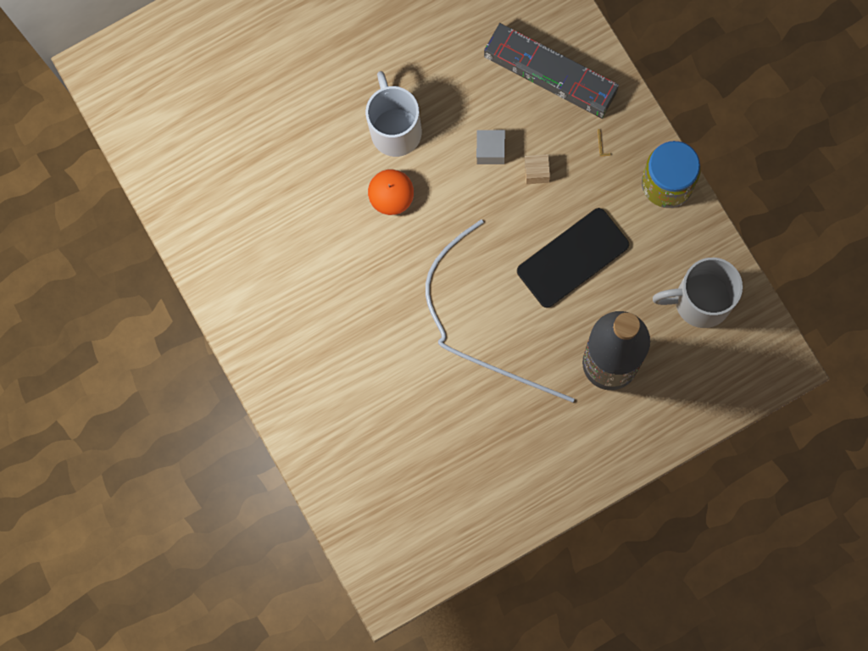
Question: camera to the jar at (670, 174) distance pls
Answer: 2.28 m

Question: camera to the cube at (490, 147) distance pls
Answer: 2.35 m

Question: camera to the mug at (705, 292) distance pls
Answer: 2.34 m

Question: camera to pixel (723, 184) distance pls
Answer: 3.13 m

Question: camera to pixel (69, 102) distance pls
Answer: 3.21 m

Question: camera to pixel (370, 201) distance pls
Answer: 2.35 m

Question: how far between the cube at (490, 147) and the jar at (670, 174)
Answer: 0.25 m

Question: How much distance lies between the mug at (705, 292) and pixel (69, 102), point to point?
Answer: 1.41 m

